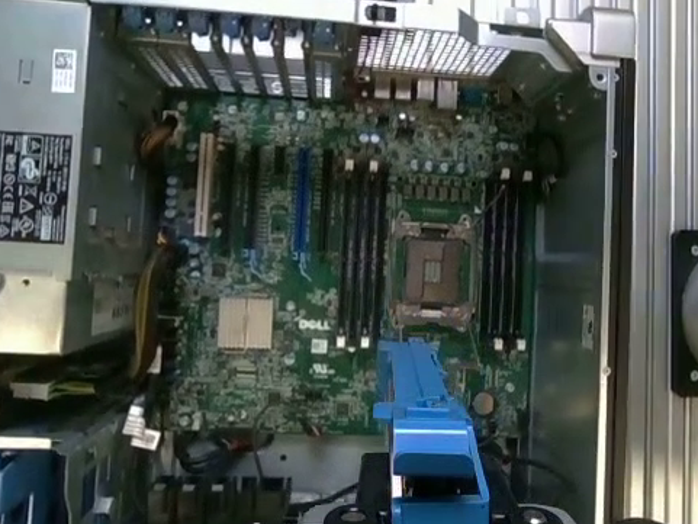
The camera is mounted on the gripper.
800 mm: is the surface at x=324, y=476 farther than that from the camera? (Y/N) N
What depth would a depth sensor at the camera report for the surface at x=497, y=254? 502 mm
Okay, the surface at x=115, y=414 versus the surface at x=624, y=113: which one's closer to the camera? the surface at x=624, y=113
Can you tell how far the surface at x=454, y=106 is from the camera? 476 mm
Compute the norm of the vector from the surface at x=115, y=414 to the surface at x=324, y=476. 183 mm
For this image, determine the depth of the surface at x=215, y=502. 417 mm
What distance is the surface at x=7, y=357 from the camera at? 383 mm
